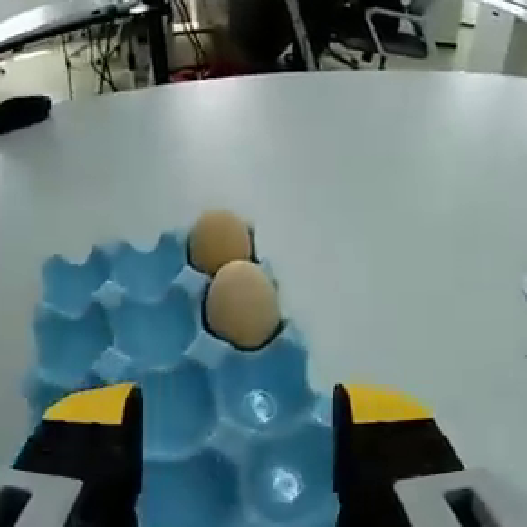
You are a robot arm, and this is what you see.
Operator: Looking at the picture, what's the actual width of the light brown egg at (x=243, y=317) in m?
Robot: 0.037 m.
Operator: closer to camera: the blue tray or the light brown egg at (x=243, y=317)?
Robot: The blue tray.
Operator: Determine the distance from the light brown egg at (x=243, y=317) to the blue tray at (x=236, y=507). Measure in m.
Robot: 0.094 m.
